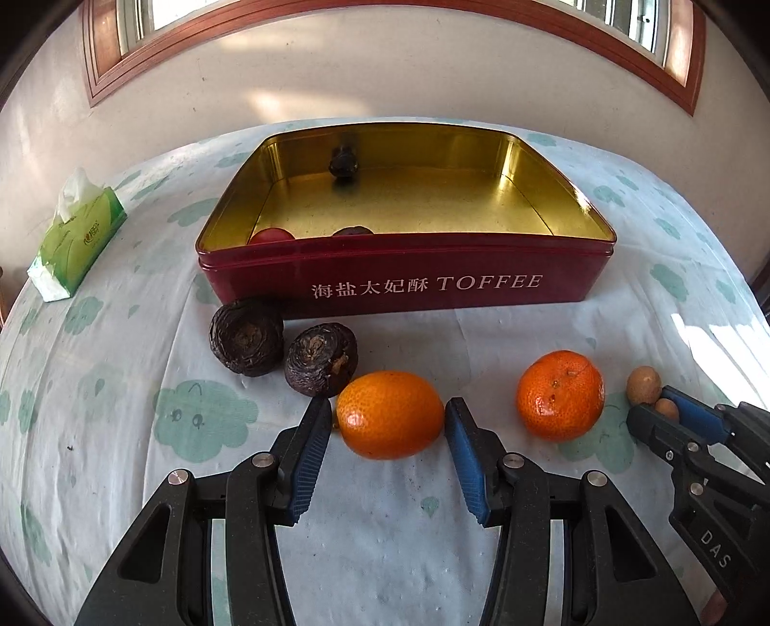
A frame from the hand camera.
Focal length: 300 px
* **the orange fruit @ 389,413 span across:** 4 centimetres
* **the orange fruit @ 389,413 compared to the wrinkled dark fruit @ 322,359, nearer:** The orange fruit
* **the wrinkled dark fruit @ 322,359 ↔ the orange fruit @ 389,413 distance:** 4 centimetres
